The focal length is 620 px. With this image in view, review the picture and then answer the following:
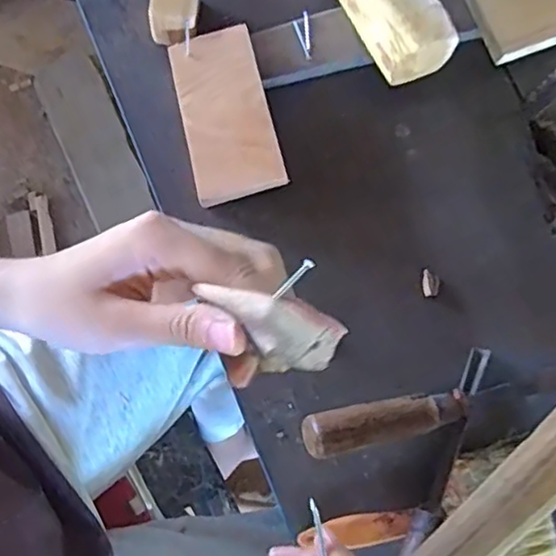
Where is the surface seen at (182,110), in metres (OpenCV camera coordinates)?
(-0.080, -0.133, 0.507)

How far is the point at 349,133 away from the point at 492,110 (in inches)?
4.87

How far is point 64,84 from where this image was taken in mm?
1233

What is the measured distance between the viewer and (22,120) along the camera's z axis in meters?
1.251

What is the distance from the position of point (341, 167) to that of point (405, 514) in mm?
285

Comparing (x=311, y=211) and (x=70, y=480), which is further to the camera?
(x=311, y=211)

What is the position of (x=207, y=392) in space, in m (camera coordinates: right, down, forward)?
(-0.090, 0.142, 0.744)

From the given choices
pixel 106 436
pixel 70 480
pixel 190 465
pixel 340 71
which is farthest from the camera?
pixel 190 465

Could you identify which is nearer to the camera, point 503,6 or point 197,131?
point 197,131

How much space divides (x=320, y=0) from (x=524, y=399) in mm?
377

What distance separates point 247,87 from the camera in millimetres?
500

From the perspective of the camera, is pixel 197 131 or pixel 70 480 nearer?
pixel 70 480

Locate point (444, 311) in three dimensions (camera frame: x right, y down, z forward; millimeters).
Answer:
(130, 29, 527)

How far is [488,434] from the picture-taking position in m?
0.503

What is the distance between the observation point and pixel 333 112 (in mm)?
549

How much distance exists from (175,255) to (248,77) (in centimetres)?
28.5

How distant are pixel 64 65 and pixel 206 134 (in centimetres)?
87.9

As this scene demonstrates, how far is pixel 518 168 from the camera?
0.566 meters

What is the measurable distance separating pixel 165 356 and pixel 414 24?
0.321m

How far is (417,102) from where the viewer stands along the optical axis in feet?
1.852

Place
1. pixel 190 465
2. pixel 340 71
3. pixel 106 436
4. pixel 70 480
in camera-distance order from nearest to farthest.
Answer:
pixel 70 480, pixel 106 436, pixel 340 71, pixel 190 465

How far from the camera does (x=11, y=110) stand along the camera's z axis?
4.063ft

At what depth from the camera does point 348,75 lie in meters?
0.550
